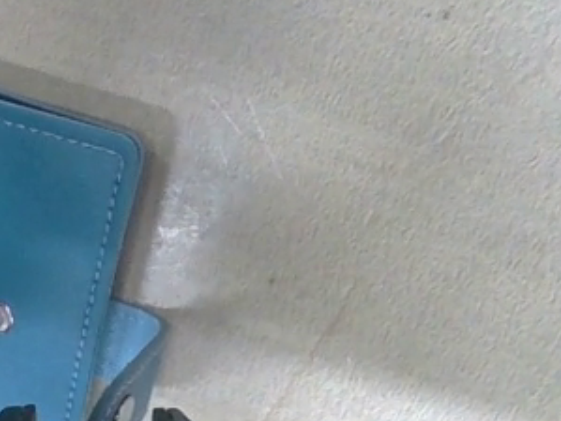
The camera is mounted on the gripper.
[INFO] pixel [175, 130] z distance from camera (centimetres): 17.9
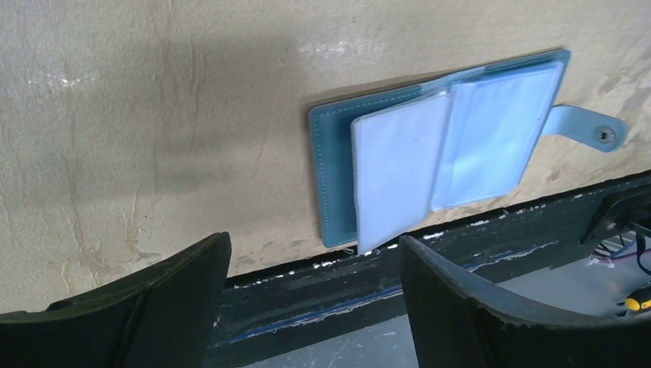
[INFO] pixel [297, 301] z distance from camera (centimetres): 25.5
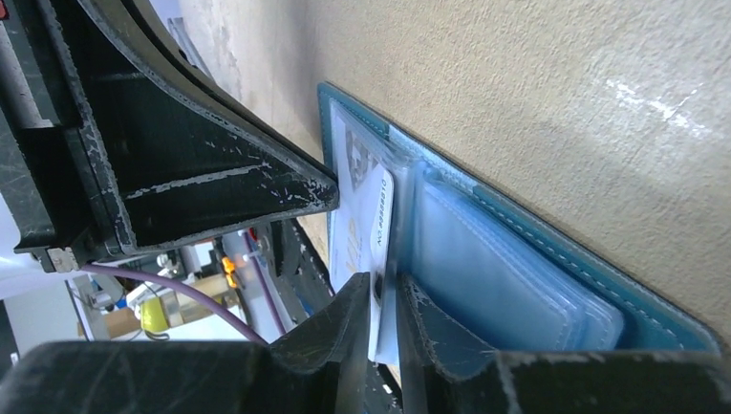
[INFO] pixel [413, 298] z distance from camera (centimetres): 10.9
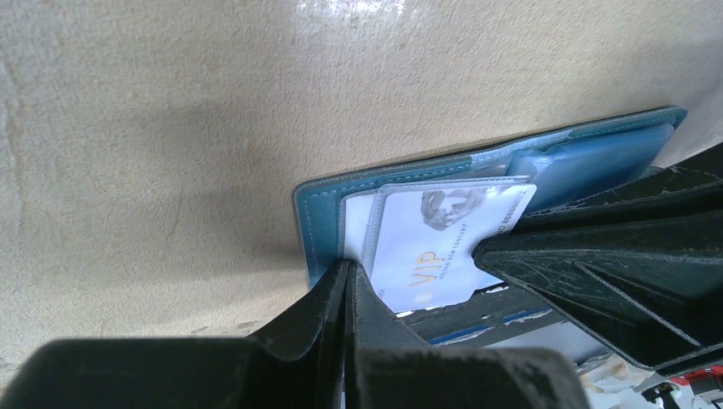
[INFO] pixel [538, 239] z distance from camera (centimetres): 13.5
